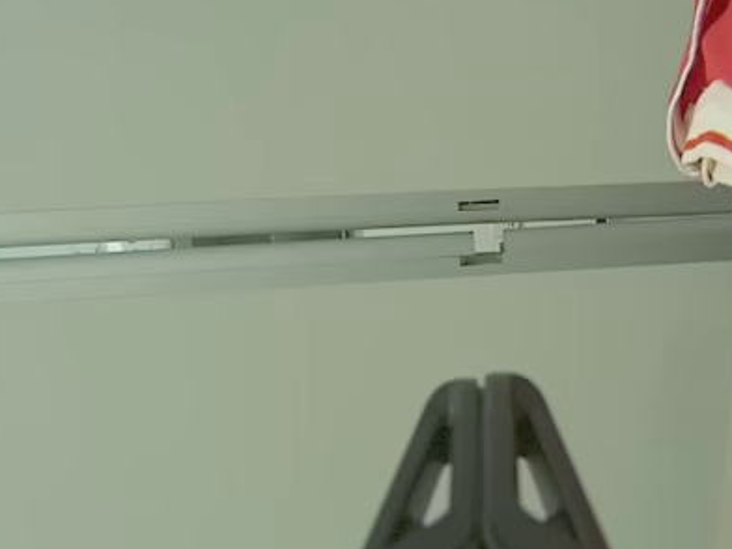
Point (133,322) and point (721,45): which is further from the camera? point (133,322)
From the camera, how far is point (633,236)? approx. 19.3 inches
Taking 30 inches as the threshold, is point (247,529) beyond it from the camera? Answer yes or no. no
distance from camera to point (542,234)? approx. 19.4 inches
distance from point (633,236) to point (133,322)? approx. 11.0 inches
